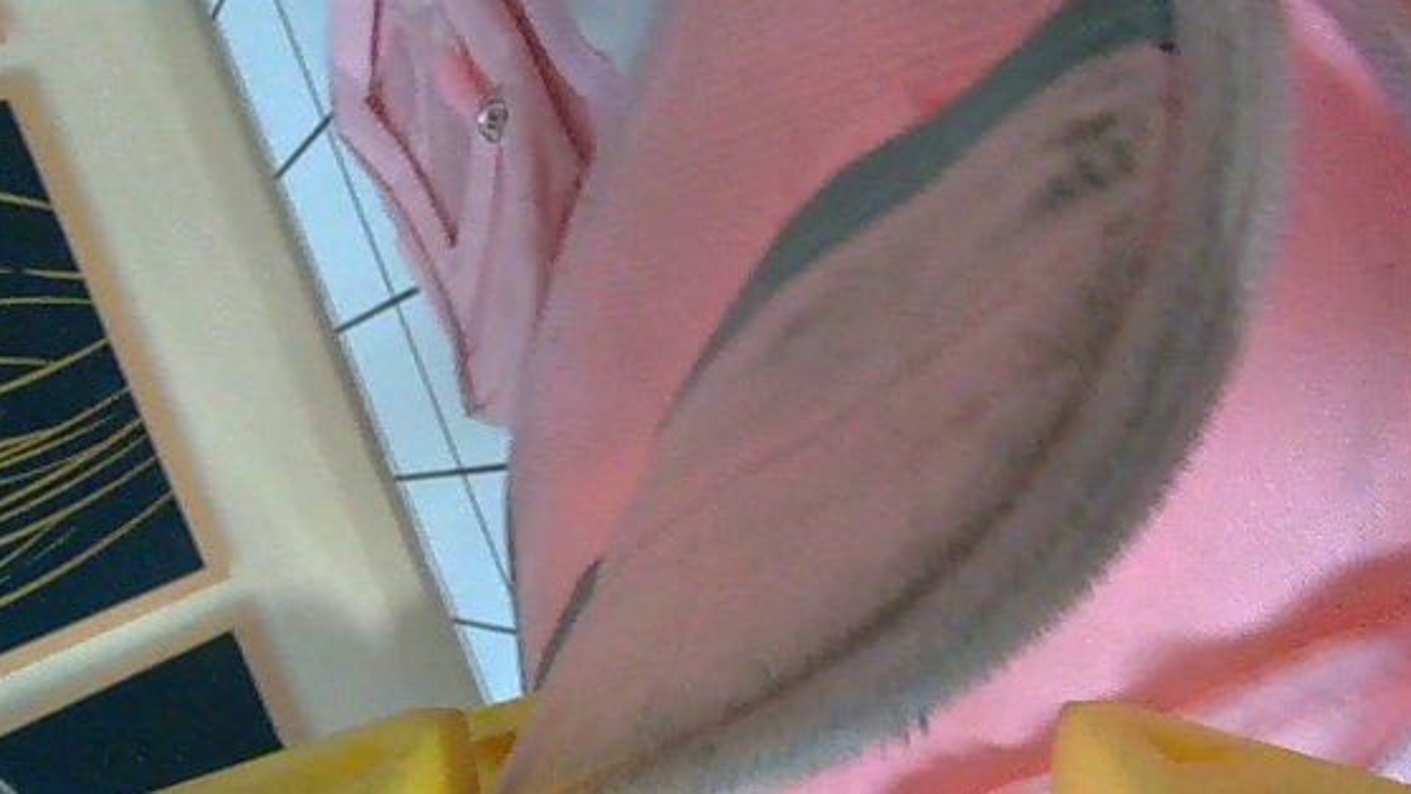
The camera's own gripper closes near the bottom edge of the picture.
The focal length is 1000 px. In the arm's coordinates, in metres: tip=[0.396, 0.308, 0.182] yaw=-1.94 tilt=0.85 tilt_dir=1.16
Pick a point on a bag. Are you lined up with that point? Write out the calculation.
Bag: pixel (1346, 529)
Going straight down, the gripper lands at: (759, 758)
Error right in the image ~ 0.022 m
Error up in the image ~ 0.000 m
Image right, in the arm's axes = (cos(yaw), sin(yaw)) = (cos(-1.94), sin(-1.94)) = (-0.361, -0.933)
Image up, in the arm's axes = (-sin(yaw), cos(yaw)) = (0.933, -0.361)
Move = error right * image right + error up * image up = 0.022 * (-0.361, -0.933) + 0.000 * (0.933, -0.361) = (-0.008, -0.021) m
Goal = tip + move = (0.396, 0.308) + (-0.008, -0.021) = (0.388, 0.287) m
Distance to move = sqrt((-0.008)**2 + (-0.021)**2) = 0.022 m
Lined up (within 0.02 m)? 0.022 >= 0.02, so no
